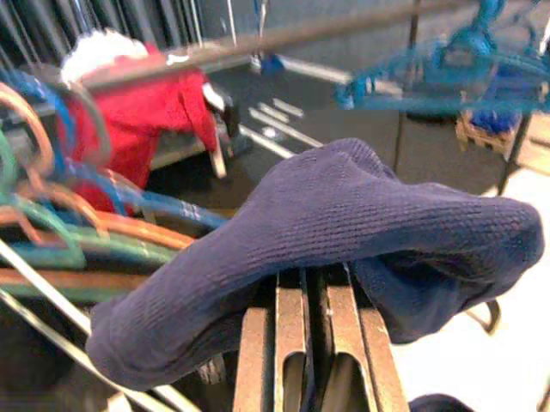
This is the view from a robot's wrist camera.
pixel (466,280) z-depth (centimetres) ... 9.7
pixel (399,260) z-depth (centimetres) ... 9.1
pixel (491,352) z-depth (centimetres) ... 94.7
pixel (359,393) z-depth (centimetres) ... 6.3
